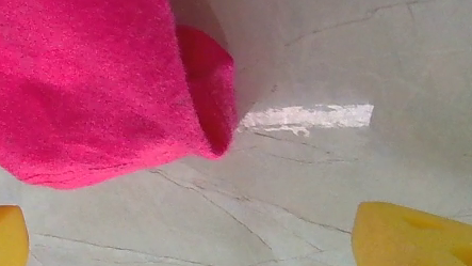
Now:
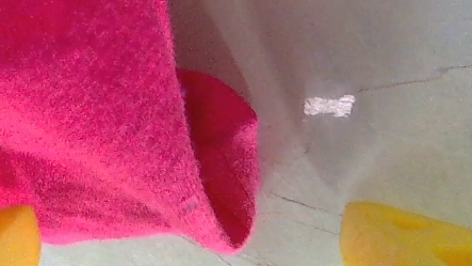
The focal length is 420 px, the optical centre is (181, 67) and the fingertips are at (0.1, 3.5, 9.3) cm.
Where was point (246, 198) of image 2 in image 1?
[224, 121]
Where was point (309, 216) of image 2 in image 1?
[278, 148]
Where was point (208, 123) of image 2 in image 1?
[193, 66]
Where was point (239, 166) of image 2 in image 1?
[218, 95]
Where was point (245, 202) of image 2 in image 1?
[222, 124]
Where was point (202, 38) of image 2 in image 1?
out of view
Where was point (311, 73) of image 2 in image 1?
[275, 20]
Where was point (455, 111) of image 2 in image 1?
[385, 44]
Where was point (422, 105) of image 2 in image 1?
[360, 41]
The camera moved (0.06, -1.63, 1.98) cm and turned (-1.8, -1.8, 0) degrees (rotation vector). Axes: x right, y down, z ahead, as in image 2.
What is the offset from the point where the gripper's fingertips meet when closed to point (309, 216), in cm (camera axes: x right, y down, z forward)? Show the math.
Same point in image 1: (278, 148)
Lens distortion: small
With the camera's turn undone = (278, 148) rotated by (1.8, 1.8, 0) degrees = (291, 135)
Parallax in y = 135 - 216 = -81 px
Pixels from centre = 135 - 67 = 68 px
Depth = (focal length * move down - pixels from centre * move ahead) / parallax = (420 * (-1.63) - 68 * 1.98) / (-81) = (-684.6 - 134.64) / (-81) = -819.24 / (-81) = 10.1 cm
Right of the camera = (x - centre x) * depth / focal length = (309 - 181) * 10.1 / 420 = 3.1 cm
Down from the camera = (y - centre y) * depth / focal length = (216 - 67) * 10.1 / 420 = 3.6 cm
Offset = (right, down, depth) - fingertips = (3.1, 3.6, 10.1) - (0.1, 3.5, 9.3) = (3.0, 0.1, 0.8) cm
Between the fingers? maybe
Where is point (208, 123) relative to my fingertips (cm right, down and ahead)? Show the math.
Same point in image 1: (193, 66)
Lens distortion: small
With the camera's turn undone = (193, 66) rotated by (1.8, 1.8, 0) degrees = (206, 53)
Parallax in y = 53 - 123 = -70 px
Pixels from centre = 53 - 67 = -14 px
Depth = (focal length * move down - pixels from centre * move ahead) / parallax = (420 * (-1.63) - (-14) * 1.98) / (-70) = (-684.6 - (-27.72)) / (-70) = -656.88 / (-70) = 9.4 cm
Right of the camera = (x - centre x) * depth / focal length = (208 - 181) * 9.4 / 420 = 0.6 cm
Down from the camera = (y - centre y) * depth / focal length = (123 - 67) * 9.4 / 420 = 1.3 cm
Offset = (right, down, depth) - fingertips = (0.6, 1.3, 9.4) - (0.1, 3.5, 9.3) = (0.5, -2.2, 0.1) cm
Between the fingers? no
